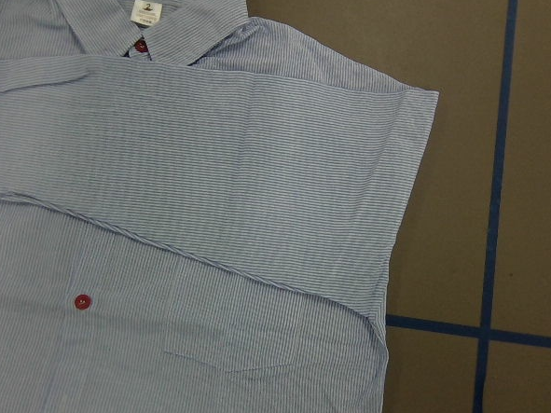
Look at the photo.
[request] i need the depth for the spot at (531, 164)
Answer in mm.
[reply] approx. 422 mm
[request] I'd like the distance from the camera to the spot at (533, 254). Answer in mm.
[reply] approx. 408 mm
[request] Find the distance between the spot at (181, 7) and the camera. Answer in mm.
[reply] approx. 410 mm
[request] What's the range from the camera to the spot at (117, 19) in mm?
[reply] approx. 407 mm
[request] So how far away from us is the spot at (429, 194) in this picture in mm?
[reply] approx. 410 mm
